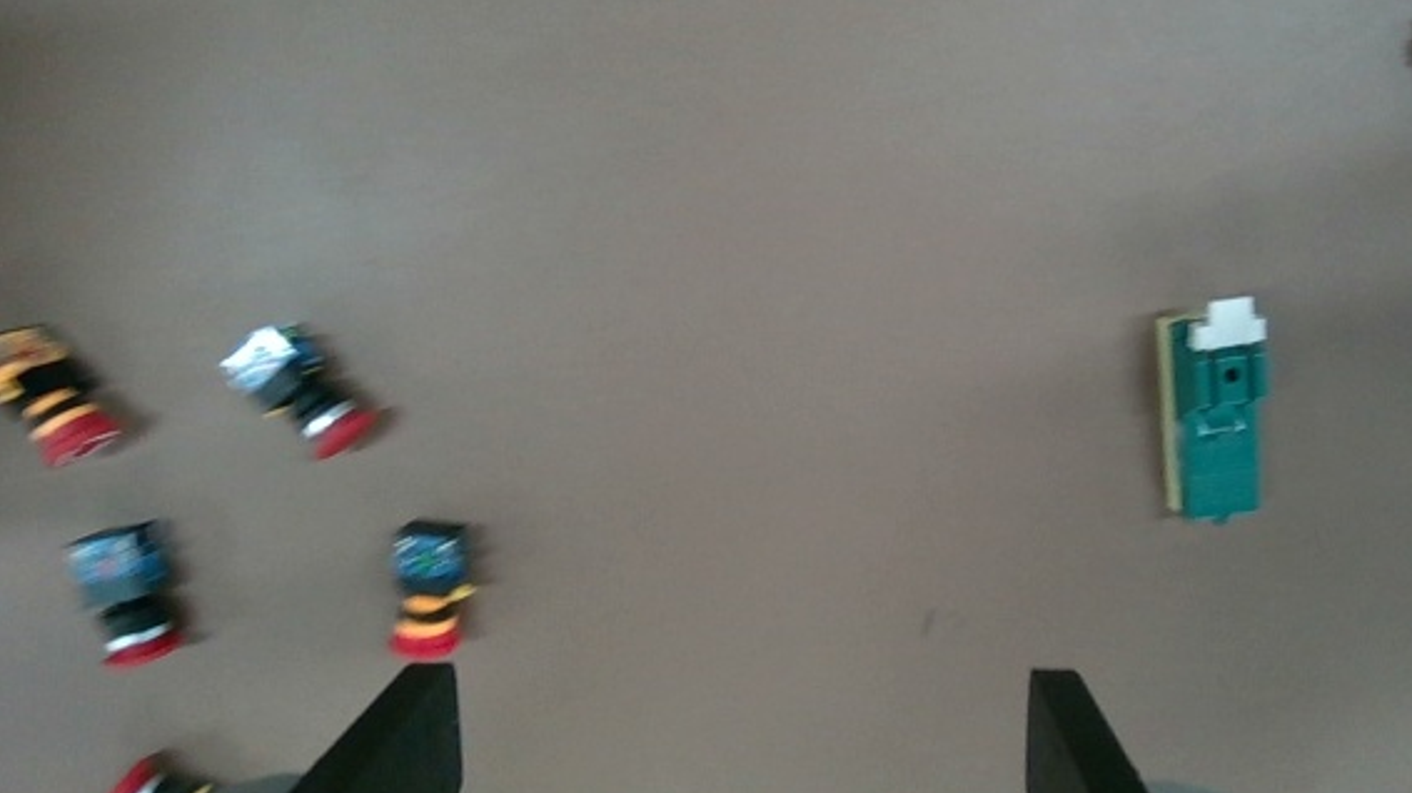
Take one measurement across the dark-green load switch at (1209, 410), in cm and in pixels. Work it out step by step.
Real span ≈ 5.3 cm
Edges: (1161, 410), (1258, 410)
Apparent span = 1258 - 1161 = 97 px
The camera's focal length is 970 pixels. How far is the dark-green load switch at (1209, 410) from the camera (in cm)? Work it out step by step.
Depth = focal length · real span / apparent span = 970 · 5.3 / 97 = 53.0 cm
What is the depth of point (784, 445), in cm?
58.7
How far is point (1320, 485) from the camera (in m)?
0.610
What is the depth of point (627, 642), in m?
0.601
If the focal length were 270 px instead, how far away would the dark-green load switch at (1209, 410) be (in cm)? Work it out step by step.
Depth = focal length · real span / apparent span = 270 · 5.3 / 97 = 14.8 cm
